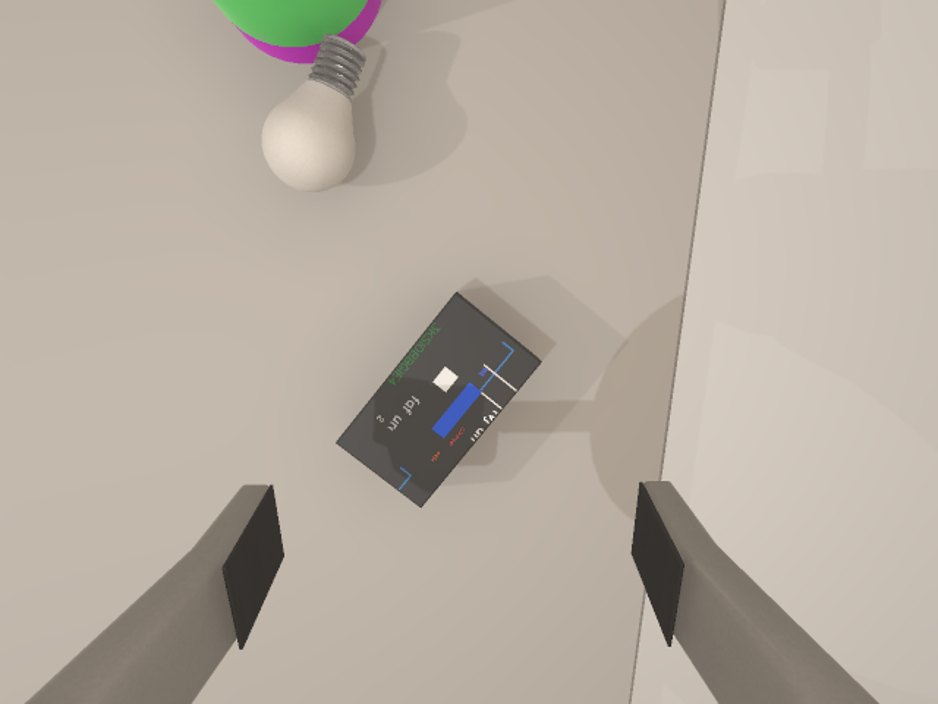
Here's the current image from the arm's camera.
[request] Relative to the fingertips, is the bulb or the box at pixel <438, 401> nearer?
[reply] The box.
[request] which one closer to gripper, the spot at pixel <422, 539> or the spot at pixel <396, 609>?
[reply] The spot at pixel <422, 539> is the closer one.
[request] Up or down from the gripper's aim in the wrist cam: how far to the spot at pixel <78, 357>?
[reply] Approximately 6 mm up.
[request] In this picture, the spot at pixel <78, 357> is left of the gripper or right?
[reply] Left, I think.
